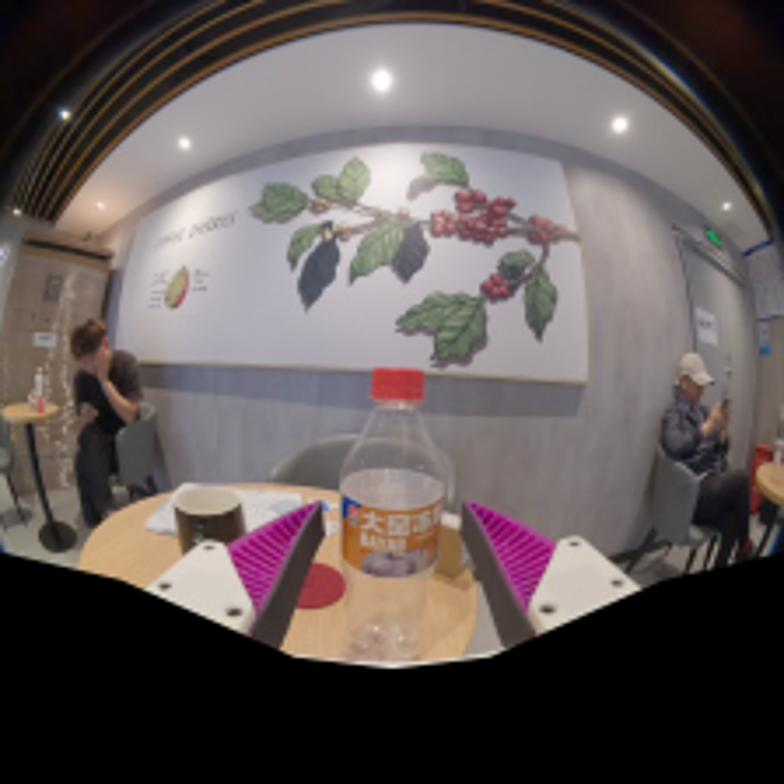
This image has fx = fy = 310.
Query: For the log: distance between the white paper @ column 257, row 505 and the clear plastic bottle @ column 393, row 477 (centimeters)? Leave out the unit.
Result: 44.5
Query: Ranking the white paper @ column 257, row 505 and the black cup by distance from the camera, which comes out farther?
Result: white paper
